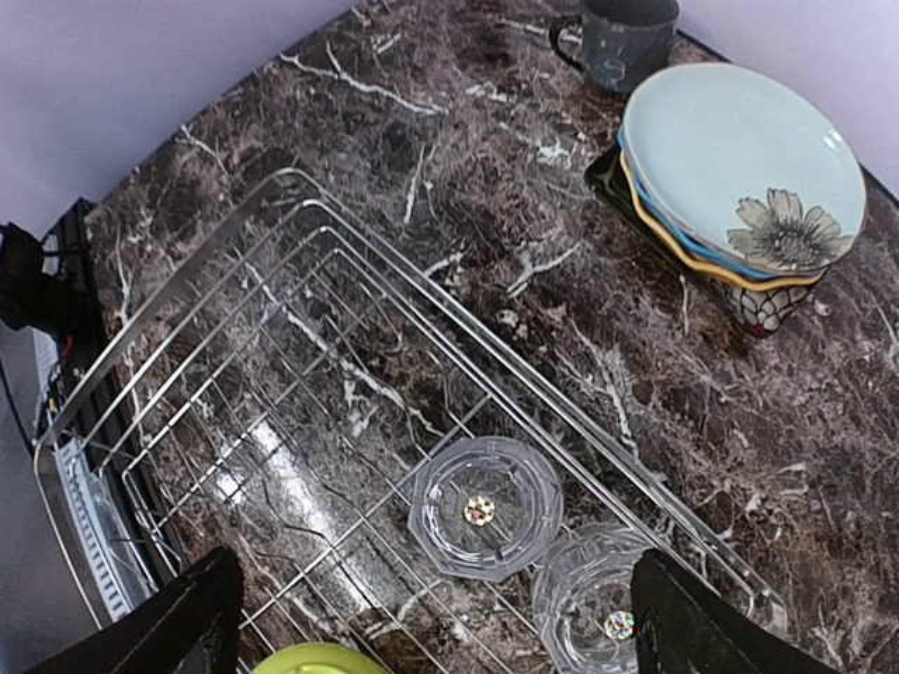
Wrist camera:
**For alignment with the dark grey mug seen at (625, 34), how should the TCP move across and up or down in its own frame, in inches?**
6.2 in to the right / 6.9 in up

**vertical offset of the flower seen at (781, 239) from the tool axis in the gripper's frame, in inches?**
1.3 in up

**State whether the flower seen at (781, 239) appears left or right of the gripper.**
Right

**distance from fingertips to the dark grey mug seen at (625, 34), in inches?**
Roughly 16.4 in

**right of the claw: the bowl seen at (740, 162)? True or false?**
True

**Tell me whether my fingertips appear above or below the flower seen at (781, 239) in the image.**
Below

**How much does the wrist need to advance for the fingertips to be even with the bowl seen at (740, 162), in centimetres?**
Roughly 25.9 cm

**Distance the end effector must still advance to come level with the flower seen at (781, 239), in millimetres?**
Roughly 208 mm

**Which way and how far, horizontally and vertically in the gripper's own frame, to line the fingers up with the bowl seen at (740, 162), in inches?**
8.8 in to the right / 3.1 in up

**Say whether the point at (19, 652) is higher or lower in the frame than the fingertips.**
Lower

